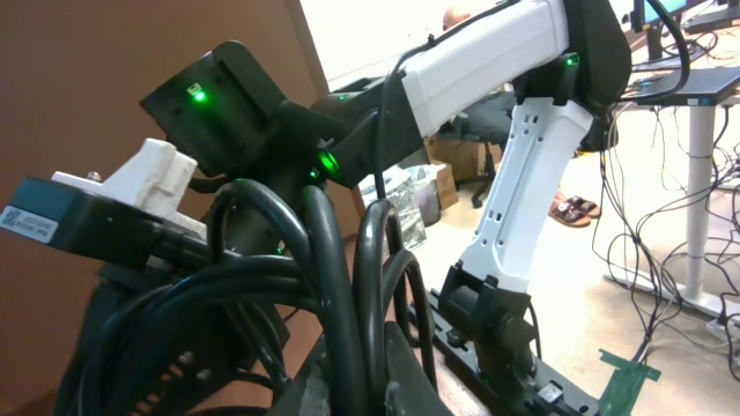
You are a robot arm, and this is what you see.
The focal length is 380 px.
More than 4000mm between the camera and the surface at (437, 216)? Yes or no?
No

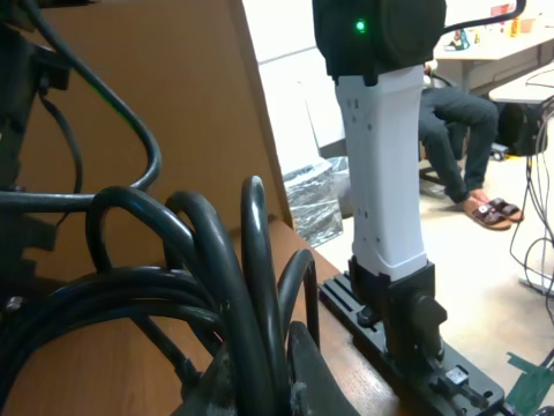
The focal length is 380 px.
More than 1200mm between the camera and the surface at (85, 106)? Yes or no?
No

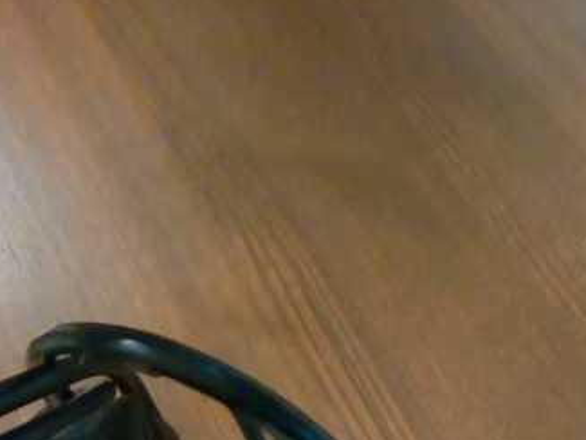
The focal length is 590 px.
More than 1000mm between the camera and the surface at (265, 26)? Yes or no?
No

